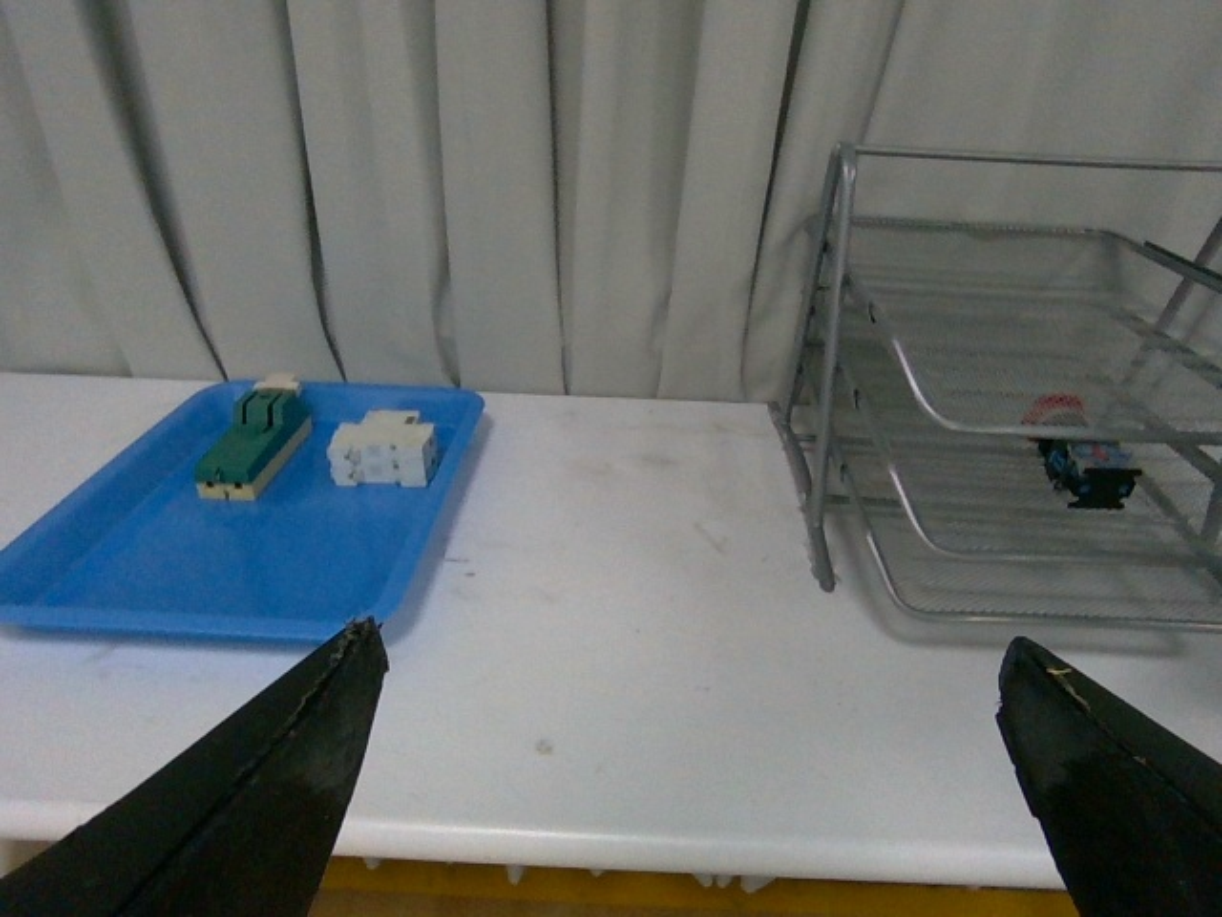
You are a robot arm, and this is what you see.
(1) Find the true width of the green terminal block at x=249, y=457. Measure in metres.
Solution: approx. 0.053 m
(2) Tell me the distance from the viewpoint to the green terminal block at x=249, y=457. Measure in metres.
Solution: approx. 0.583 m
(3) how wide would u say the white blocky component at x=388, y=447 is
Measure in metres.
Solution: approx. 0.081 m
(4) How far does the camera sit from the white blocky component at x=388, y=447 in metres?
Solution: approx. 0.580 m
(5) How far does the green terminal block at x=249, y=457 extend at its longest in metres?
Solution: approx. 0.116 m
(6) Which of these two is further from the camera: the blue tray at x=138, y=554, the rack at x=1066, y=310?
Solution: the rack
